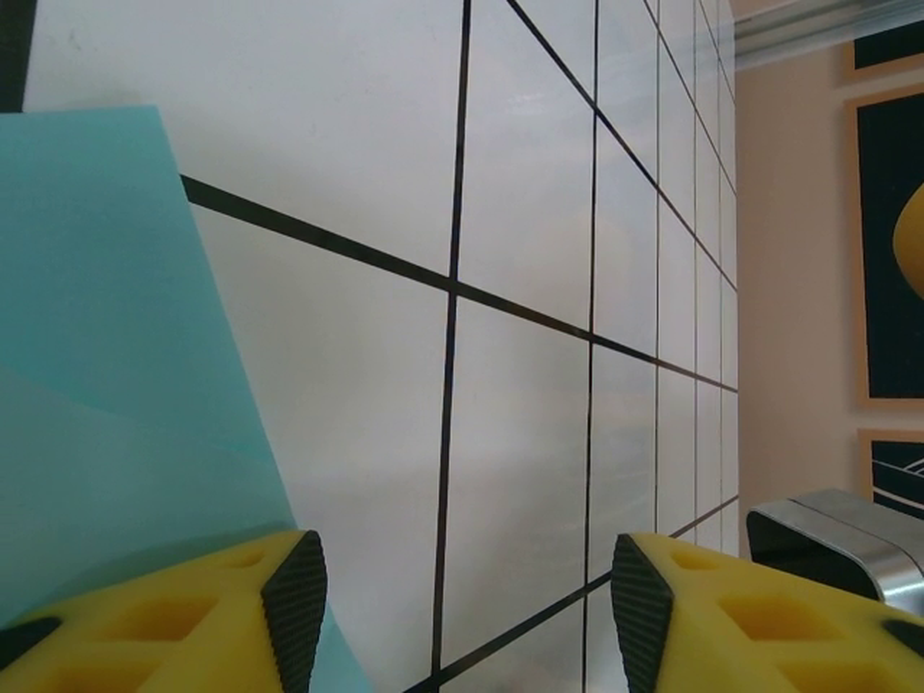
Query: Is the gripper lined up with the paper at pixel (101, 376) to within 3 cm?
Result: no
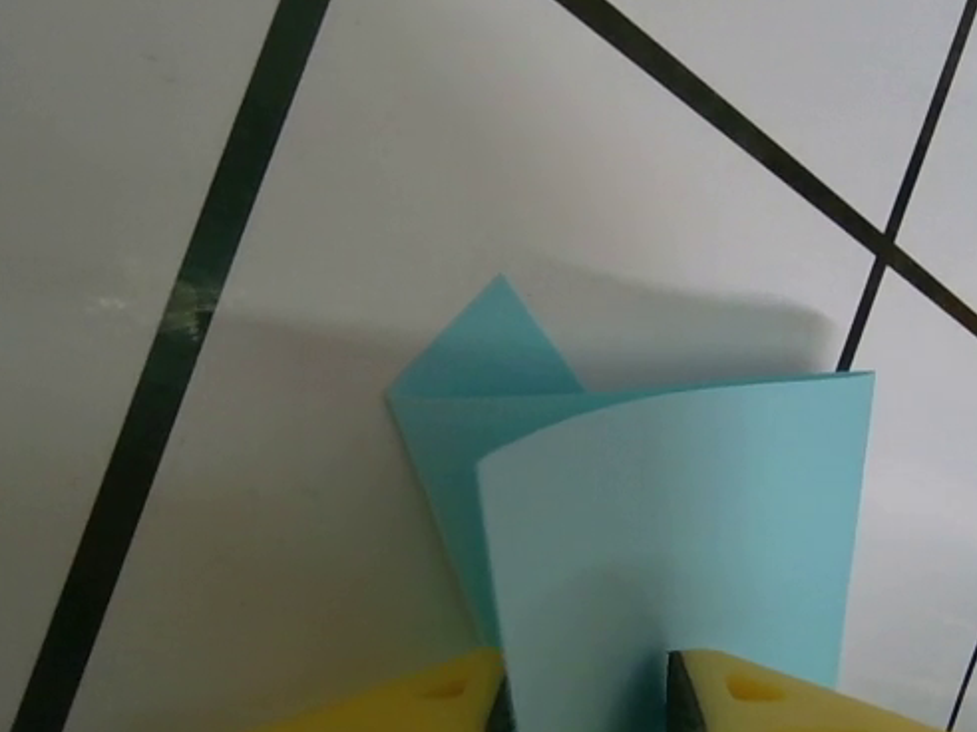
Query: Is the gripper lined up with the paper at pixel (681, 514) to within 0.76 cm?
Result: no
